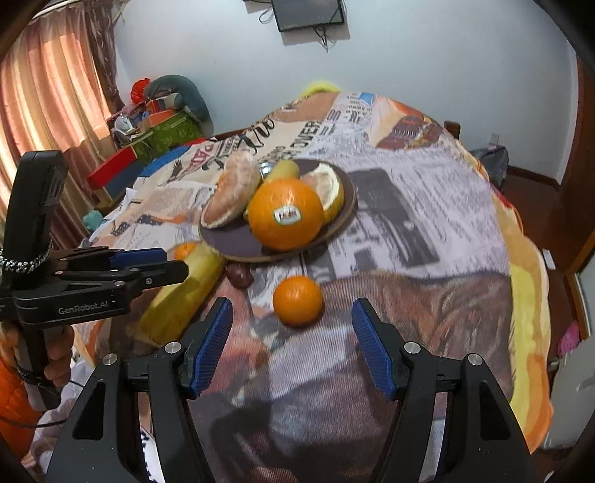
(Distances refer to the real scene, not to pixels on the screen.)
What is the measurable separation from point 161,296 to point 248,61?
1616 millimetres

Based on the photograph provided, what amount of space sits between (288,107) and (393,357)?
2.267 feet

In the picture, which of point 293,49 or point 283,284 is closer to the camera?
point 283,284

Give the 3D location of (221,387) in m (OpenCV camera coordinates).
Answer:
(-0.049, 0.099, 0.135)

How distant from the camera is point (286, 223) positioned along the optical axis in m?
0.180

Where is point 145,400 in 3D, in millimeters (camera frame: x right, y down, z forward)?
(-121, 128, 130)

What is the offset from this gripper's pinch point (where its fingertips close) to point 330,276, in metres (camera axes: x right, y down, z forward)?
(0.033, -0.011, 0.066)

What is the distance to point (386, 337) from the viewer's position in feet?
0.267

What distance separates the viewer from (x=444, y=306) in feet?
0.540

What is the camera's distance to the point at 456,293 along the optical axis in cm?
16.9

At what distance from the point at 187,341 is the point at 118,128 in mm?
2081

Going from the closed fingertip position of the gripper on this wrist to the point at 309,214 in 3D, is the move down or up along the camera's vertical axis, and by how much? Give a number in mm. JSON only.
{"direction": "up", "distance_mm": 62}

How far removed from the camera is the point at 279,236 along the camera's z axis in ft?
0.609

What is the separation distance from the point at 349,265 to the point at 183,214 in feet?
0.813

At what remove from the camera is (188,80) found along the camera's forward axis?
124.3 cm

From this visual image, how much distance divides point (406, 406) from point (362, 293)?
0.130 m

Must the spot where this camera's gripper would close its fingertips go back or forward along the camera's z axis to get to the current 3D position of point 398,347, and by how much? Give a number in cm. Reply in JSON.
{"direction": "back", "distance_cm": 5.4}

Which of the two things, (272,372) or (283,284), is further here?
(283,284)

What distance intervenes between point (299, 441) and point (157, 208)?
14.73 inches

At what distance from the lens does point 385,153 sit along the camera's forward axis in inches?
13.51

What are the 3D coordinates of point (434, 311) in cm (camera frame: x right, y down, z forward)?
(12.2, 5.5, 16.2)

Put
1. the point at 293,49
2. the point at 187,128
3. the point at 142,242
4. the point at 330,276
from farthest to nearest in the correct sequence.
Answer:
the point at 187,128 > the point at 293,49 > the point at 142,242 > the point at 330,276

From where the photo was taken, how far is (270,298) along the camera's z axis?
0.626 ft

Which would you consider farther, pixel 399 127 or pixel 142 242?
pixel 399 127

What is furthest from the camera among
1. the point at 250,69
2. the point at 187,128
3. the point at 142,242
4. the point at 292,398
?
the point at 187,128

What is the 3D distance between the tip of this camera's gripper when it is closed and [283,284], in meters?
0.040

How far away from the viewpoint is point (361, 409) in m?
0.115
